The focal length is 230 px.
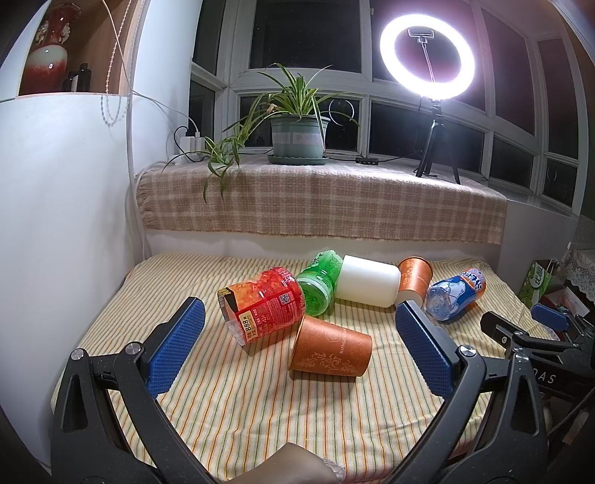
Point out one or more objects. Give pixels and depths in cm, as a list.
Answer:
- red jar (262, 306): 25.9 cm
- striped bed cover (260, 409): 19.0 cm

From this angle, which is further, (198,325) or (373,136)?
(373,136)

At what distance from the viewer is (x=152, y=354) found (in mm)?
60

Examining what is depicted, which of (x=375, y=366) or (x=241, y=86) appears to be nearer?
(x=375, y=366)

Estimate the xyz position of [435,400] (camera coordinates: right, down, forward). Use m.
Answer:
(0.164, 0.196, 0.183)

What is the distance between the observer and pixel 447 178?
0.533 meters

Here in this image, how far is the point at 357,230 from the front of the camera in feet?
1.516

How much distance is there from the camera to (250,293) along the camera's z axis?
0.264 metres

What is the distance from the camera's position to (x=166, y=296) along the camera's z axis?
351 mm

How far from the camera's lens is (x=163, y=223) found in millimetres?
467

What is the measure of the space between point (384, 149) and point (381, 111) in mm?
216

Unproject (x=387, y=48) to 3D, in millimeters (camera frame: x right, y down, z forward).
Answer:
(226, -474, 402)

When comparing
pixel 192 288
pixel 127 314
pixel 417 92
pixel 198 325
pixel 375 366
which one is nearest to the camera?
pixel 198 325

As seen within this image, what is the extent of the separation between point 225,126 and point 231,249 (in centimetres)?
82.4

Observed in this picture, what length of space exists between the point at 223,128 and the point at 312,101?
759 millimetres

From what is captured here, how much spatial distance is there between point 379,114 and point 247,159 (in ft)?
2.848

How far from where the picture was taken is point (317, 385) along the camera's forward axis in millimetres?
223

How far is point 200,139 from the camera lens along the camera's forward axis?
614mm
